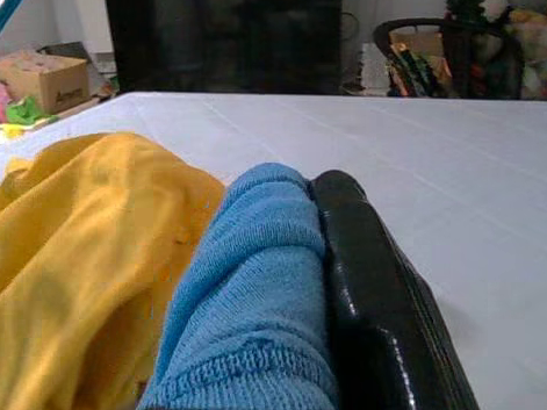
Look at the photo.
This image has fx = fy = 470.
The estimated depth of the cloth at column 254, row 307 from the camera is 0.063 m.
The point at column 303, row 141 lies at roughly 0.601 m from the camera.
The z-distance from the camera to the point at column 311, row 359 is 0.064 m.
From where the picture was taken, the point at column 315, row 268 is about 0.070 m away.
